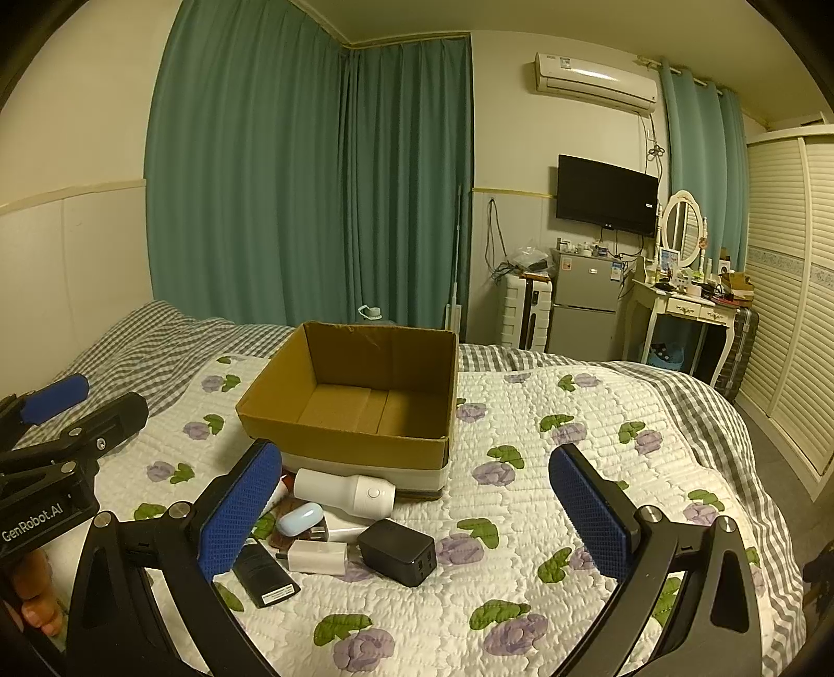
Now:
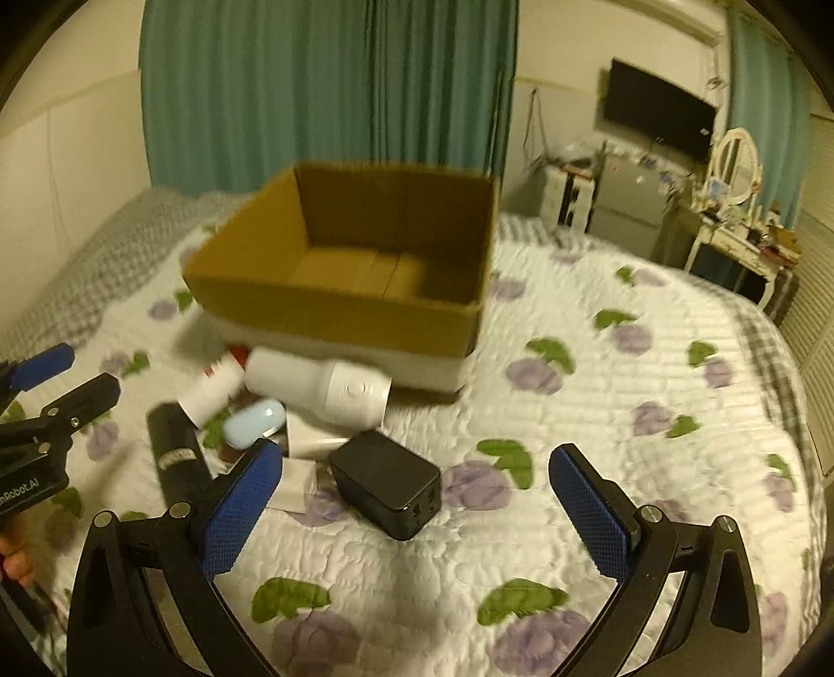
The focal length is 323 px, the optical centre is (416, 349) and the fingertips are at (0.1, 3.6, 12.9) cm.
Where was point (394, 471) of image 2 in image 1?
[402, 541]
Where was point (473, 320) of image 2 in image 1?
[445, 444]
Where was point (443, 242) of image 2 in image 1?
[419, 381]
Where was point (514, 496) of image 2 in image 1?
[486, 553]
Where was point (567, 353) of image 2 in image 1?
[518, 454]
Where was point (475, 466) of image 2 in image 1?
[456, 538]
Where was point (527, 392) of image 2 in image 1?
[490, 485]
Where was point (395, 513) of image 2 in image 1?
[407, 565]
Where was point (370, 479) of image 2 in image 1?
[387, 547]
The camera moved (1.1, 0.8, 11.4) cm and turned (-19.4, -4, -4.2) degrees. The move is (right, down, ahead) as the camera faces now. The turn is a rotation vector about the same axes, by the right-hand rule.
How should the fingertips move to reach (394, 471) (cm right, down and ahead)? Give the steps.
Same point in image 1: (402, 541)
Lens distortion: too large to triangulate
Estimated depth: about 17.3 cm
Right of the camera: about -1.3 cm
Down from the camera: about 6.9 cm
Offset = (right, down, depth) - fingertips = (-1.3, 6.9, 17.3) - (0.1, 3.6, 12.9) = (-1.4, 3.3, 4.4) cm
Would the fingertips close on that exact spot? no
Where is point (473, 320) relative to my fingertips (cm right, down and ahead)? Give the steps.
Same point in image 1: (445, 444)
Lens distortion: too large to triangulate
Estimated depth: about 16.4 cm
Right of the camera = (x - centre x) * depth / focal length = (473 - 416) * 16.4 / 323 = 2.9 cm
Down from the camera = (y - centre y) * depth / focal length = (320 - 349) * 16.4 / 323 = -1.5 cm
Offset = (right, down, depth) - fingertips = (2.9, -1.5, 16.4) - (0.1, 3.6, 12.9) = (2.8, -5.1, 3.5) cm
Would the fingertips close on that exact spot? no
